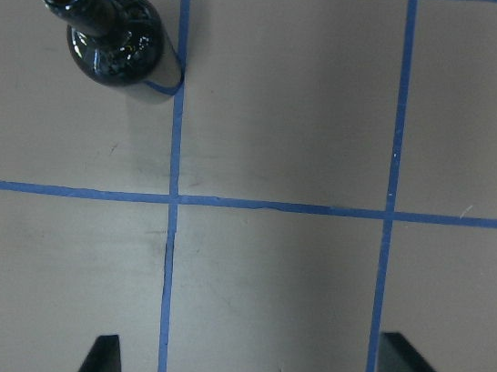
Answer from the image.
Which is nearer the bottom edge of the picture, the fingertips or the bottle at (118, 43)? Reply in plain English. The fingertips are nearer the bottom of the picture than the bottle at (118, 43).
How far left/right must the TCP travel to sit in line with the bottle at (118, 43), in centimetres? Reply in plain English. Relative to the jaws, the side-to-side position of the bottle at (118, 43) is 7.5 centimetres to the left.
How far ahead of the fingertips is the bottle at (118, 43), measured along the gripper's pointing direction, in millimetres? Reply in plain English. Measured along the approach axis, the fingertips are short of the bottle at (118, 43) by 131 millimetres.
